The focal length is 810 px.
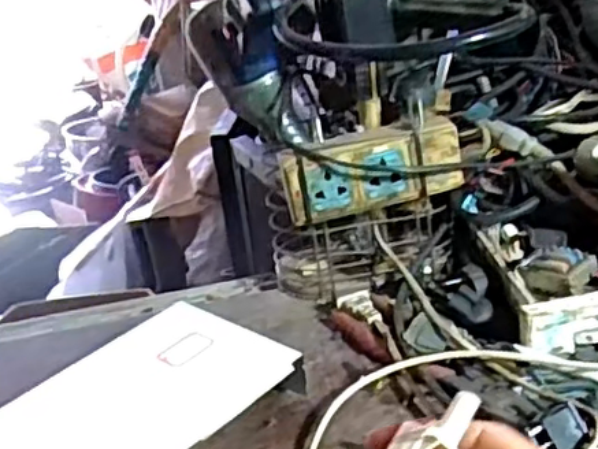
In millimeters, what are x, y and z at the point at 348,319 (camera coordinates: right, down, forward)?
(38, 74, 629)

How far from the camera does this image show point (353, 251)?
678mm

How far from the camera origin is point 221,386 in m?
0.529

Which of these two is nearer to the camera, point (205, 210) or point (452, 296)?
point (452, 296)

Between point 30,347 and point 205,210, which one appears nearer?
point 30,347

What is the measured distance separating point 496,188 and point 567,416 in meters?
0.260

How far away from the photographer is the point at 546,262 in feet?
1.952

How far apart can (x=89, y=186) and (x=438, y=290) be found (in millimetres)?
2216

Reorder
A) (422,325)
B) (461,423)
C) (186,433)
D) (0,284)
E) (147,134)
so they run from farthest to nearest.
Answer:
(147,134)
(0,284)
(422,325)
(186,433)
(461,423)

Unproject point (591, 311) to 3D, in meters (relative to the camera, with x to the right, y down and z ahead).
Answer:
(0.207, 0.061, 0.566)

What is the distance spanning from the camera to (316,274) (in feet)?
2.261

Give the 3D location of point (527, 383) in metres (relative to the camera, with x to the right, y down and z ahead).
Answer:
(0.151, 0.106, 0.531)

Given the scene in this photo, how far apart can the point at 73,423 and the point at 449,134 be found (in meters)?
0.331

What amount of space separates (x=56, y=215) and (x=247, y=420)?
228.2cm

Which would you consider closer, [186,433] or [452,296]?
[186,433]

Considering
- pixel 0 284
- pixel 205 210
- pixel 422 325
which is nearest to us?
pixel 422 325

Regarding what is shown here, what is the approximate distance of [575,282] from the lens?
1.884 feet

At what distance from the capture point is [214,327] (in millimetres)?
586

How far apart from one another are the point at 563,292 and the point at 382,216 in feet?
0.518

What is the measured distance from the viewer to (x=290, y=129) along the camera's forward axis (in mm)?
665

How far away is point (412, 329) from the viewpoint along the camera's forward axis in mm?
598

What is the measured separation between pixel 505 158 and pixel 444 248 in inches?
3.73

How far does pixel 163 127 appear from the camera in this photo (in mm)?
2498
